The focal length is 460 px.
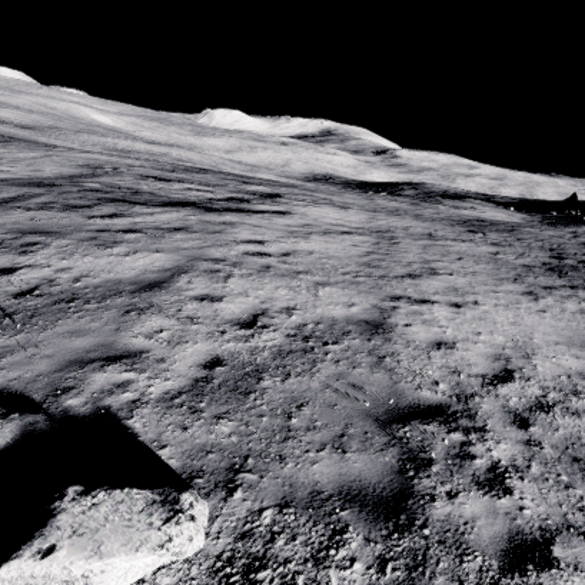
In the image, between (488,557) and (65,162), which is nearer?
(488,557)

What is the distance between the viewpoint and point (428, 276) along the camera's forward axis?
1201 cm

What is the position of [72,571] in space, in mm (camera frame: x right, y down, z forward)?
(-1613, 2030, 3216)

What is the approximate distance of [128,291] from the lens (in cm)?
819

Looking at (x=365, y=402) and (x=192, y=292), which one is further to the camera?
(x=192, y=292)

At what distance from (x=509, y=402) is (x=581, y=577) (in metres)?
2.79

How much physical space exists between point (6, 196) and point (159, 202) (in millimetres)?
4523

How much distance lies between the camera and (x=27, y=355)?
6117mm

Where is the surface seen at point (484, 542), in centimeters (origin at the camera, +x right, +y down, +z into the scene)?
(166, 219, 416)

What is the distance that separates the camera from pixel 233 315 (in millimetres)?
7806

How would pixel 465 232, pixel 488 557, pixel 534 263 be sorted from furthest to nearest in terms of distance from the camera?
pixel 465 232 > pixel 534 263 > pixel 488 557

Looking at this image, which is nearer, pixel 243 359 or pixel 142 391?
pixel 142 391

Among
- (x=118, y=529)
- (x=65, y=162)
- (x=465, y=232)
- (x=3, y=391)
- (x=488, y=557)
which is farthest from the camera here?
(x=465, y=232)

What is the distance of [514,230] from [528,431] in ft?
72.2

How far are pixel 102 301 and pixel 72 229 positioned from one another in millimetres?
4038

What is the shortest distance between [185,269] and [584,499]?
7.21 meters

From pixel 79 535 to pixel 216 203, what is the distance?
46.5 ft

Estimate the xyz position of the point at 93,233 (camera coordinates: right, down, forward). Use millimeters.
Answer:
(-4827, -1417, 10682)

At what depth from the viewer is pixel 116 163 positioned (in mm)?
20931

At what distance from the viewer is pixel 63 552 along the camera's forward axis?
327cm

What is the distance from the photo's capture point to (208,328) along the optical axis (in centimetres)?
728

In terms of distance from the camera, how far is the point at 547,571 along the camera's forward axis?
158 inches

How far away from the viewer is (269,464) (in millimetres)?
4717
